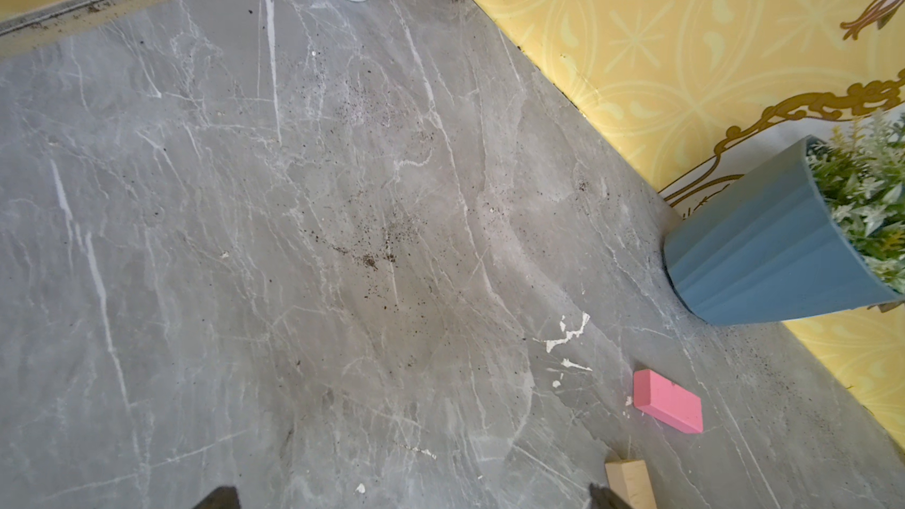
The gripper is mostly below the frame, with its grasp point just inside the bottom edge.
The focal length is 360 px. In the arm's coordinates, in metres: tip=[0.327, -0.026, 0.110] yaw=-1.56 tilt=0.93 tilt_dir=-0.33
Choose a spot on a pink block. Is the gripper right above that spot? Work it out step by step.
Pink block: at (662, 398)
Where the gripper would land: (324, 486)
Error right in the image ≈ 0.257 m
Error up in the image ≈ 0.053 m
Image right, in the arm's axes = (cos(yaw), sin(yaw)) = (cos(-1.56), sin(-1.56)) = (0.011, -1.000)
Image up, in the arm's axes = (-sin(yaw), cos(yaw)) = (1.000, 0.011)
Move = error right * image right + error up * image up = 0.257 * (0.011, -1.000) + 0.053 * (1.000, 0.011) = (0.056, -0.256) m
Target = tip + move = (0.327, -0.026) + (0.056, -0.256) = (0.383, -0.282) m
Length of the move = sqrt(0.056^2 + (-0.256)^2) = 0.262 m
Lined up (within 0.02 m)? 0.262 >= 0.02, so no
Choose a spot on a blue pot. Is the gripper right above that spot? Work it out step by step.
Blue pot: at (762, 260)
Where the gripper would land: (324, 486)
Error right in the image ≈ 0.321 m
Error up in the image ≈ 0.150 m
Image right, in the arm's axes = (cos(yaw), sin(yaw)) = (cos(-1.56), sin(-1.56)) = (0.011, -1.000)
Image up, in the arm's axes = (-sin(yaw), cos(yaw)) = (1.000, 0.011)
Move = error right * image right + error up * image up = 0.321 * (0.011, -1.000) + 0.150 * (1.000, 0.011) = (0.154, -0.319) m
Target = tip + move = (0.327, -0.026) + (0.154, -0.319) = (0.481, -0.345) m
Length of the move = sqrt(0.154^2 + (-0.319)^2) = 0.354 m
Lined up (within 0.02 m)? 0.354 >= 0.02, so no
